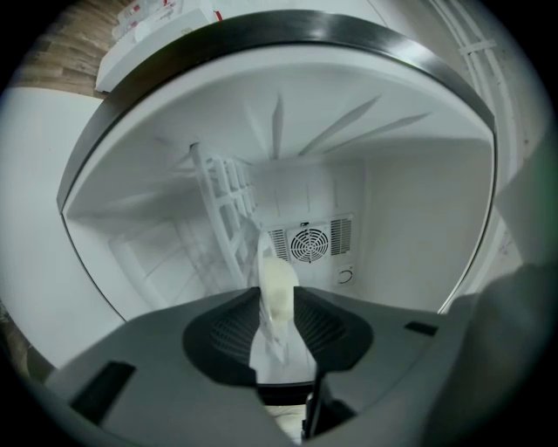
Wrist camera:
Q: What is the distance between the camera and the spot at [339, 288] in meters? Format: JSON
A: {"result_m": 0.321}
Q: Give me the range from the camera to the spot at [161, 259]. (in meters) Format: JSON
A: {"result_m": 0.166}
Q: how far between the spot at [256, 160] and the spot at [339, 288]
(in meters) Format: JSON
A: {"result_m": 0.365}
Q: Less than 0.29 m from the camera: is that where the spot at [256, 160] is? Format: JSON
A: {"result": true}
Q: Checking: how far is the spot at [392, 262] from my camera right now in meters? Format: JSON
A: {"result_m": 0.185}
